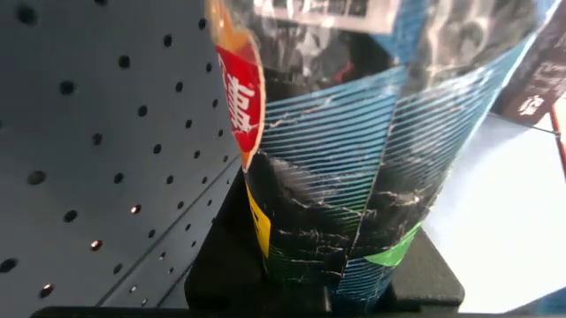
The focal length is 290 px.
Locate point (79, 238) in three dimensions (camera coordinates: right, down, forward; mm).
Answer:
(-94, 35, 131)

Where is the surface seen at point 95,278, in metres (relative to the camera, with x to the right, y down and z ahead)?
(-0.098, 0.060, 0.148)

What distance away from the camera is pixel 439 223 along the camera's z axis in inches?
10.83

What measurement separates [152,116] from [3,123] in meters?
0.06

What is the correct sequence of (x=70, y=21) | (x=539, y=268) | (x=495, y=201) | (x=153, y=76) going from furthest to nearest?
(x=495, y=201) > (x=539, y=268) > (x=153, y=76) > (x=70, y=21)

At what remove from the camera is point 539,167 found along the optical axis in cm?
34.3

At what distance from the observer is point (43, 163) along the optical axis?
0.11 metres

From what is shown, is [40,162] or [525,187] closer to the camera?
[40,162]

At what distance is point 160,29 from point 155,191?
8.7cm

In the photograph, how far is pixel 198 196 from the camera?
210mm

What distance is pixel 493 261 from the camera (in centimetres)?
24.8

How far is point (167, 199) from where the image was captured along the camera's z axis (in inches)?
7.07

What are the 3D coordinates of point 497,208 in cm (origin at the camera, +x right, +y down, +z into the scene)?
(21.8, 4.7, 29.3)

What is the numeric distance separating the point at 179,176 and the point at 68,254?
0.07 meters

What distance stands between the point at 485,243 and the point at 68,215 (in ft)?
1.03

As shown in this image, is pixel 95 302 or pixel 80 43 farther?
pixel 95 302

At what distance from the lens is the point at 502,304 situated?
0.22 metres

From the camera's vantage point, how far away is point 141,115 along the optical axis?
0.14 meters

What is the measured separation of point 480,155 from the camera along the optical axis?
355mm

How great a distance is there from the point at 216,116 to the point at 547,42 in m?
0.43

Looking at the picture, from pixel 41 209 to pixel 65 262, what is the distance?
32mm

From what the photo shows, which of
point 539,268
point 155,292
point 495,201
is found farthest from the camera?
point 495,201
